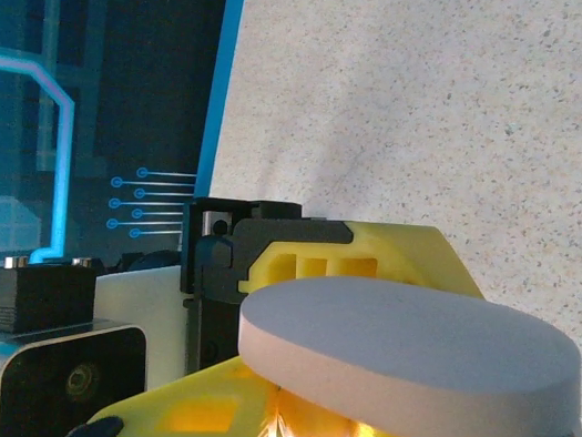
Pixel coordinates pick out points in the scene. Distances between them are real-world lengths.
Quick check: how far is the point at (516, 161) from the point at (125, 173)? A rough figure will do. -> 23 in.
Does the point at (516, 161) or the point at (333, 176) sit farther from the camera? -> The point at (333, 176).
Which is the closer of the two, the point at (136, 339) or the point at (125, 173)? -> The point at (136, 339).
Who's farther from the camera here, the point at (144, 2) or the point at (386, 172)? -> The point at (144, 2).
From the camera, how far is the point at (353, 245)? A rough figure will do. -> 4 in.
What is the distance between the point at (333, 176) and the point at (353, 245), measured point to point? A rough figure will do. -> 15 in.
